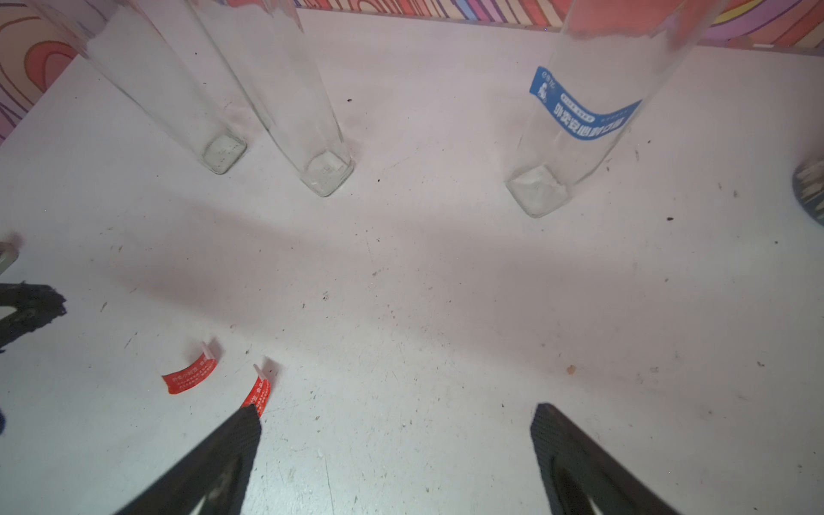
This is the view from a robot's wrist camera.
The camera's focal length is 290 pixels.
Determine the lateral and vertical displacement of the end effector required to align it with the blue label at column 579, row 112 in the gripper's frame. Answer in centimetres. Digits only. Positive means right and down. [11.3, -8.3]
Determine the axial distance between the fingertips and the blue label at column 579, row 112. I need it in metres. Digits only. 0.139
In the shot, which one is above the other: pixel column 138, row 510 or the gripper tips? the gripper tips
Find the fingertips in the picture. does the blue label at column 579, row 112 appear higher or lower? higher
